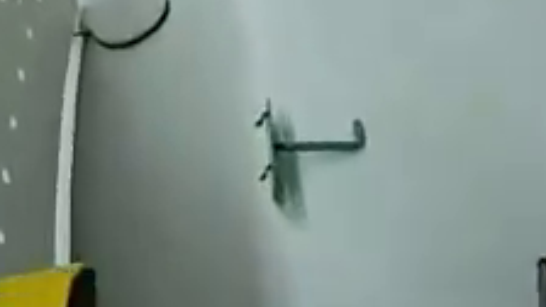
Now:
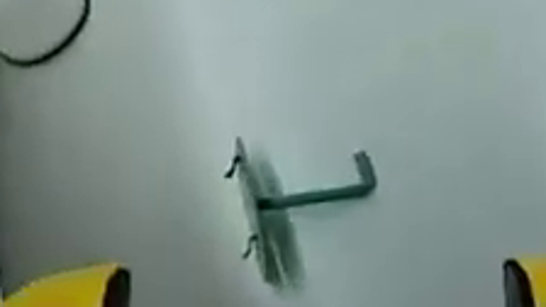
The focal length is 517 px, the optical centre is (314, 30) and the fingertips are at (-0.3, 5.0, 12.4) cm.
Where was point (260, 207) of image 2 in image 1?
[276, 148]
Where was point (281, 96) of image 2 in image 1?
[312, 76]
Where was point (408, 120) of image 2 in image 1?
[411, 110]
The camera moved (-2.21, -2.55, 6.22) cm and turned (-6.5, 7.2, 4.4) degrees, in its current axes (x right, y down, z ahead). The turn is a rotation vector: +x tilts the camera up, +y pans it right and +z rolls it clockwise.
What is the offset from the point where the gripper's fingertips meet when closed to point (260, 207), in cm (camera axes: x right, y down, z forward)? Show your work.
Same point in image 1: (276, 148)
Lens distortion: small
Corrected for the turn = (276, 148) rotated by (6.5, -7.2, -4.4) degrees = (218, 94)
Parallax in y = 94 - 207 = -113 px
Pixels from centre = 94 - 30 = 64 px
Depth = (focal length · move down - pixels from centre · move ahead) / parallax = (517 · (-2.55) - 64 · 6.22) / (-113) = (-1318.35 - 398.08) / (-113) = -1716.43 / (-113) = 15.2 cm
Right of the camera ≈ -1.7 cm
Down from the camera ≈ 5.5 cm
From the fingertips = (right, down, depth) - fingertips = (-1.7, 5.5, 15.2) - (-0.3, 5.0, 12.4) = (-1.4, 0.5, 2.8) cm
If I closed now, would that point be between the fingertips? no
